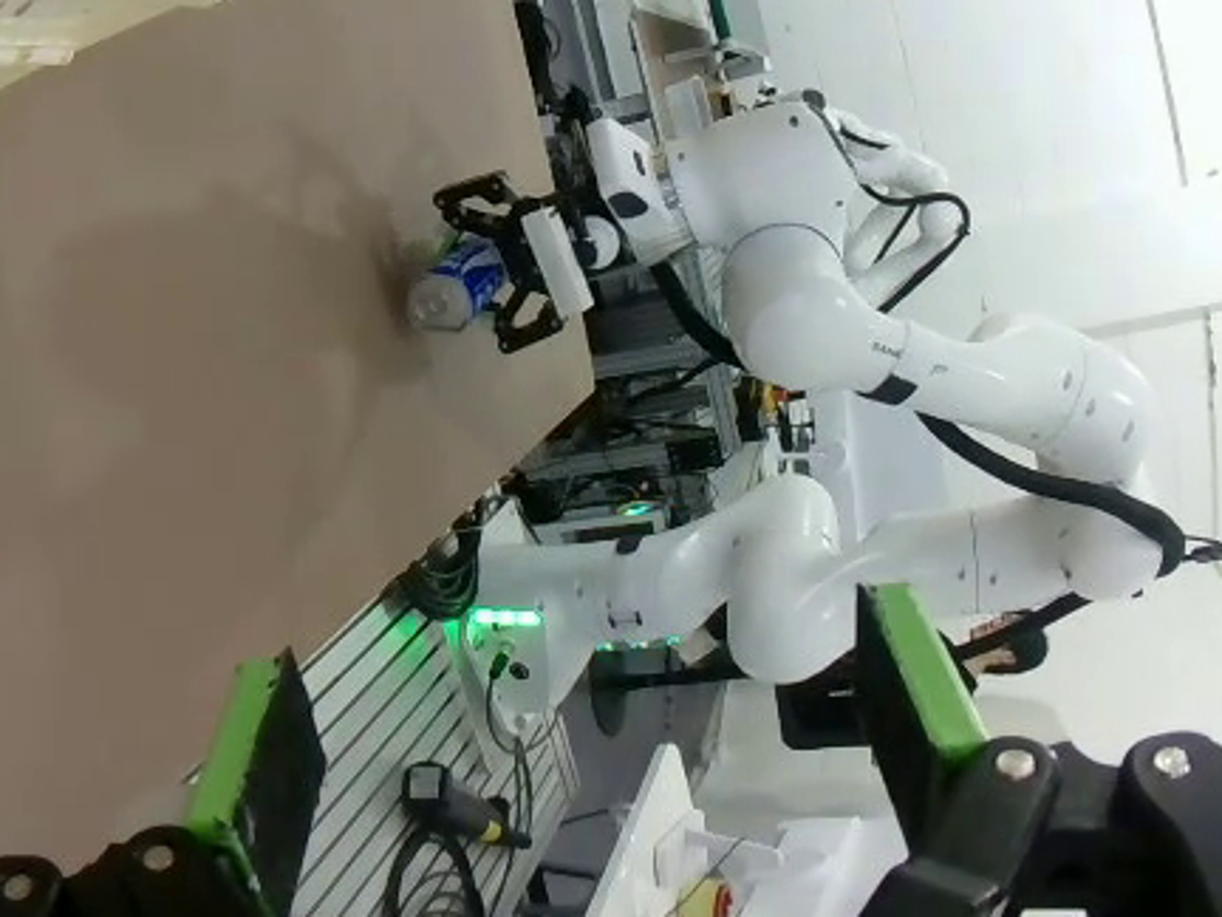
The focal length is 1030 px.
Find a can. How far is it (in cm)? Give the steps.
Position in the image: (468, 281)
Endpoints: (420, 326), (496, 250)
Apparent size = √((496 - 420)² + (326 - 250)²) = 107 px
True size ≈ 8.7 cm
Depth = focal length × true size / apparent size = 1030 × 8.7 / 107 = 83.7 cm
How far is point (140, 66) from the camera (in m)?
0.545
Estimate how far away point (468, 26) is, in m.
1.016
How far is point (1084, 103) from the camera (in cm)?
404.4
